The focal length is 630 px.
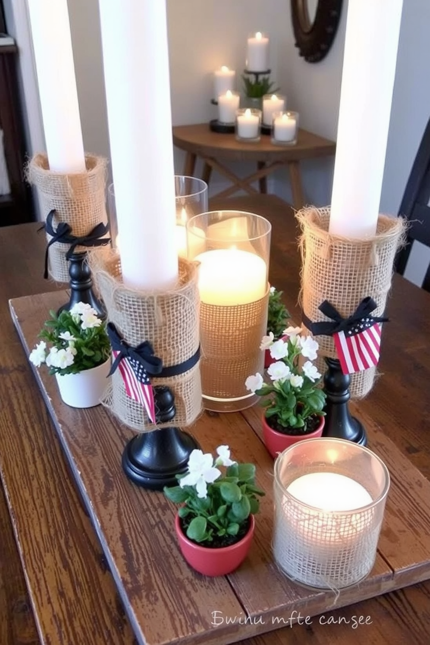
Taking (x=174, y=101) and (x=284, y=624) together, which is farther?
(x=174, y=101)

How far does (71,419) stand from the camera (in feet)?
2.51

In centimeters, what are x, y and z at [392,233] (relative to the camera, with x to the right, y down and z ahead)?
(17, -9, 62)

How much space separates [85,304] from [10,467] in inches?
9.7

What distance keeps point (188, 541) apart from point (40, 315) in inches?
22.2

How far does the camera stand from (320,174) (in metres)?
2.62

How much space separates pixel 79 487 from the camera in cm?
68

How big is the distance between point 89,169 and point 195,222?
0.25 metres

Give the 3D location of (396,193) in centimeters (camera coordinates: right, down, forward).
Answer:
(62, -44, 215)

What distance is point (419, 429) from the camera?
0.78 m

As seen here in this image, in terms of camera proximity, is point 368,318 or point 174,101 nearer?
point 368,318

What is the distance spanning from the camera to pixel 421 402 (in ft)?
2.74

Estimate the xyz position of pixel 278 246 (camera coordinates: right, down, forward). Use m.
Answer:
(0.13, -0.16, 1.29)

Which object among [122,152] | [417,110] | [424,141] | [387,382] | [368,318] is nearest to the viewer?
[122,152]

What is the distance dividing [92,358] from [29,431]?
0.12 meters

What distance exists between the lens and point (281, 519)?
548mm

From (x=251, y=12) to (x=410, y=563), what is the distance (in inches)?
103

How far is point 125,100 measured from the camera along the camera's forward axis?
492 mm

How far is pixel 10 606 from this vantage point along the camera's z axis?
580 millimetres

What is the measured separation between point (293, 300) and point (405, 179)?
1.20m

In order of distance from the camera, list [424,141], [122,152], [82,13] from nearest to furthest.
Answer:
[122,152], [424,141], [82,13]

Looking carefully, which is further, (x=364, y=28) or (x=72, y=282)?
(x=72, y=282)

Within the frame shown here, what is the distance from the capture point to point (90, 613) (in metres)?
0.55
